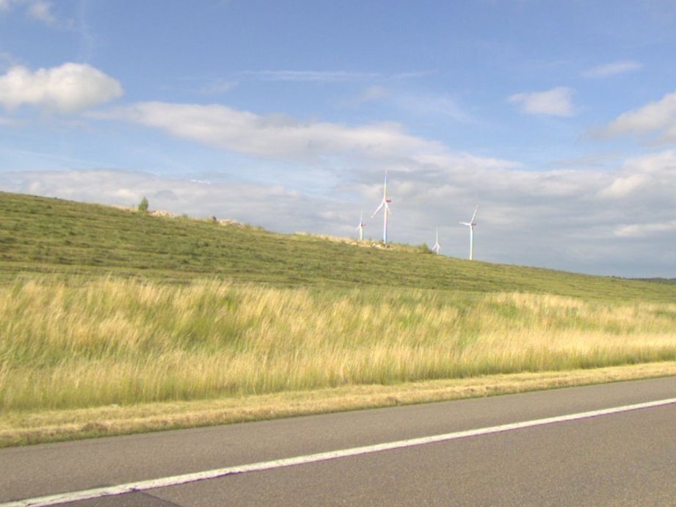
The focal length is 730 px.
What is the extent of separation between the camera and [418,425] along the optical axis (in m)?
10.2

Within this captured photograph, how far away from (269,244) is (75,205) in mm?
19935

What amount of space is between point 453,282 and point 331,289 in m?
25.3

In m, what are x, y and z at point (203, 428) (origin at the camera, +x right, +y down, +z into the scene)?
(-1.84, 2.30, 9.75)

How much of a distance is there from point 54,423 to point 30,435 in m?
1.58

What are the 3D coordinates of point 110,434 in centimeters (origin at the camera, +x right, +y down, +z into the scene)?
(-295, 226, 914)

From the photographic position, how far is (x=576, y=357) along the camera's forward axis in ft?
77.3

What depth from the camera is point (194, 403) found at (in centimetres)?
1245

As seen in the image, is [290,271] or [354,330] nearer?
[354,330]

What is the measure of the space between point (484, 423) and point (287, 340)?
37.3ft

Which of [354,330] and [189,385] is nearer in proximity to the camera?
[189,385]

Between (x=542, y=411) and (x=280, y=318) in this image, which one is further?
(x=280, y=318)

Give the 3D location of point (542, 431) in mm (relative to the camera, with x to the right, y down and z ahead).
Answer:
(2683, 2276, 9678)

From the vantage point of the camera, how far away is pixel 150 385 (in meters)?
13.5

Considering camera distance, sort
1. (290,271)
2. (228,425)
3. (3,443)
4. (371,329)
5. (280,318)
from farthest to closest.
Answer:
(290,271) → (371,329) → (280,318) → (228,425) → (3,443)

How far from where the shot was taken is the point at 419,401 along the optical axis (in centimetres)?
1326

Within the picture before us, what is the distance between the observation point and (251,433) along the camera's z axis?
30.3 feet

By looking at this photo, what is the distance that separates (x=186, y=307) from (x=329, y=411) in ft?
56.9

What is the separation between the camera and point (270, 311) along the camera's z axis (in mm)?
29423

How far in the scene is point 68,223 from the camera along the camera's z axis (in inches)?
2123

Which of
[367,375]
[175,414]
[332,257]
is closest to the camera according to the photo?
[175,414]

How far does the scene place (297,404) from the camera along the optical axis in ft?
39.9

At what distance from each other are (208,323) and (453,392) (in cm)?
1172
